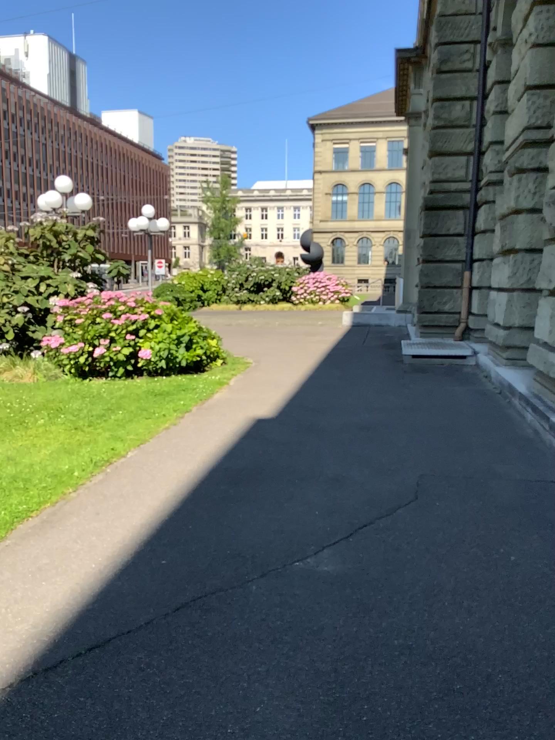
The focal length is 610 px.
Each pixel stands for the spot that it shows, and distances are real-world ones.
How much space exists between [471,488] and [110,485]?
251 cm

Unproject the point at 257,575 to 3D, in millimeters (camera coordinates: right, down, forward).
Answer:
(-96, 1073, 3049)

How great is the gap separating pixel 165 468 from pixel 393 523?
71.8 inches

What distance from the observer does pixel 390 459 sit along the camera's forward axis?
4832 mm

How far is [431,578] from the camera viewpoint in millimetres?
3012

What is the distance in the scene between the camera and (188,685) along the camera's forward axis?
2258mm

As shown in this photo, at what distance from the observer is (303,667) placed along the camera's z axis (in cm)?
235

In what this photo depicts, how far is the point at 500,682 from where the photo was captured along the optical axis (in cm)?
225

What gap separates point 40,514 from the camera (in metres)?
3.75

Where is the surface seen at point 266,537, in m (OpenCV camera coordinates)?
(-0.06, 1.01, 3.47)

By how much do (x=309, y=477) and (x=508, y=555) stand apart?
5.21 feet

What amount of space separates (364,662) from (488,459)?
110 inches

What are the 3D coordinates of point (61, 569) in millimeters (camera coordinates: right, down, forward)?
(-1100, 1059, 3094)

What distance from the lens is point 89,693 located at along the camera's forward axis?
7.24 ft

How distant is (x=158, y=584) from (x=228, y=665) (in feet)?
2.35

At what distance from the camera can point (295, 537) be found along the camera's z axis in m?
3.48

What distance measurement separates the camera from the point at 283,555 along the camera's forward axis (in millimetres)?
3266
